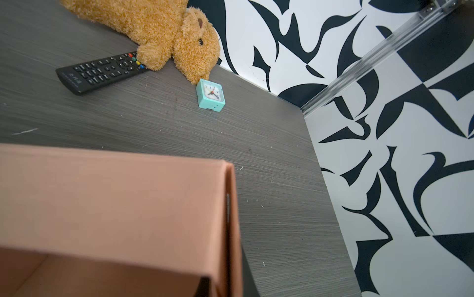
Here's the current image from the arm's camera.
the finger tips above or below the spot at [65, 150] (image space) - below
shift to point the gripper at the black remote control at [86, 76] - left 0.219 m, up 0.067 m
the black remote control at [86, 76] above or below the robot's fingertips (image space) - above
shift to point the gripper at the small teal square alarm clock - left 0.031 m, up 0.011 m
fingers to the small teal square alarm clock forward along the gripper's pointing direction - 0.329 m
